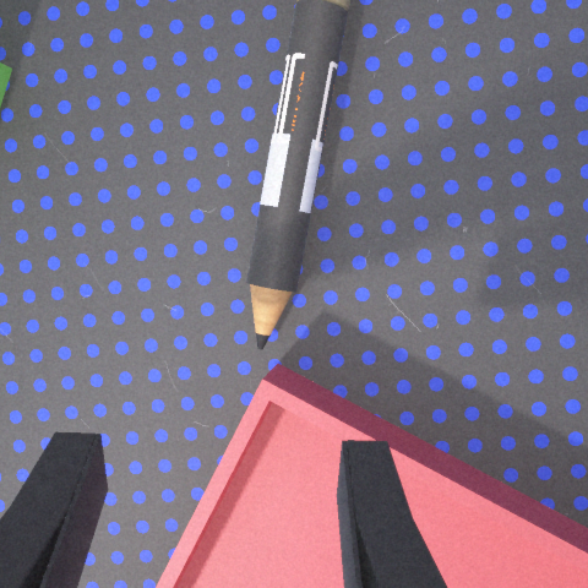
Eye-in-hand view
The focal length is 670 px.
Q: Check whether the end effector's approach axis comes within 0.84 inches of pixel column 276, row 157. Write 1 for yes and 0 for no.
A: 0
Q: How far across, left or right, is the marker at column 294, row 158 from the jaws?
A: Just about 0.6 inches right.
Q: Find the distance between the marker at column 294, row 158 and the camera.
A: Around 7.3 inches.
